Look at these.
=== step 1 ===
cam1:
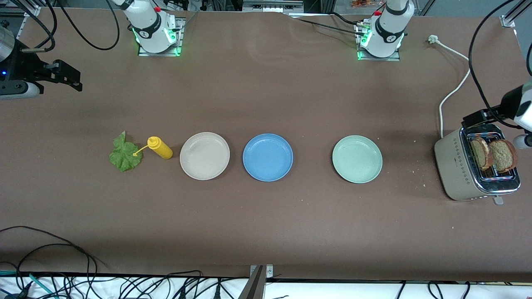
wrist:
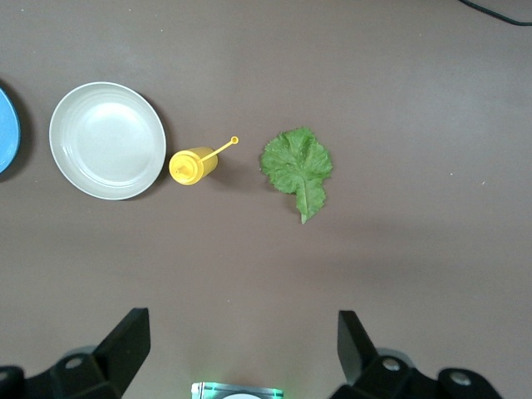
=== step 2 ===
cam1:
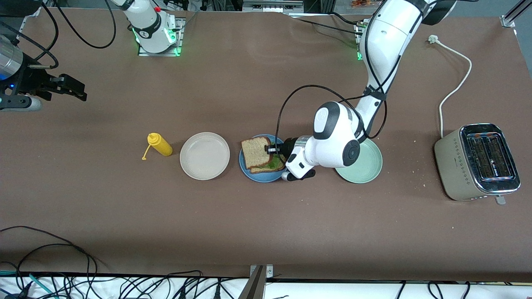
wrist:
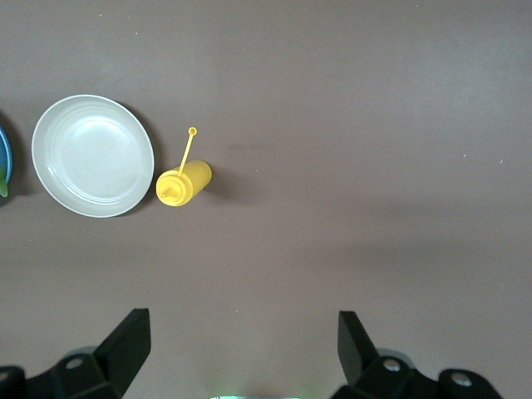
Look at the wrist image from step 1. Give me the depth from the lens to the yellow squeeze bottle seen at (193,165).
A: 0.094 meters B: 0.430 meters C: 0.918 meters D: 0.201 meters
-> B: 0.430 meters
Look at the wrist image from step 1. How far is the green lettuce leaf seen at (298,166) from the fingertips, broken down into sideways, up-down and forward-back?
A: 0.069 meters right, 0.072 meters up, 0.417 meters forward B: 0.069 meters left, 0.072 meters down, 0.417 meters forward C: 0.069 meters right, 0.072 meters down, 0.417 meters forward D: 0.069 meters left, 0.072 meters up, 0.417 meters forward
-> A: 0.069 meters right, 0.072 meters up, 0.417 meters forward
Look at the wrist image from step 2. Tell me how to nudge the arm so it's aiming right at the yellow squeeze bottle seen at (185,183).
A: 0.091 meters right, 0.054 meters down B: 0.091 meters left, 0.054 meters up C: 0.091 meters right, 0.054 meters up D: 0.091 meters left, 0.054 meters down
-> B: 0.091 meters left, 0.054 meters up
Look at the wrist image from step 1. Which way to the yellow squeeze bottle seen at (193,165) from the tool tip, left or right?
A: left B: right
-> A: left
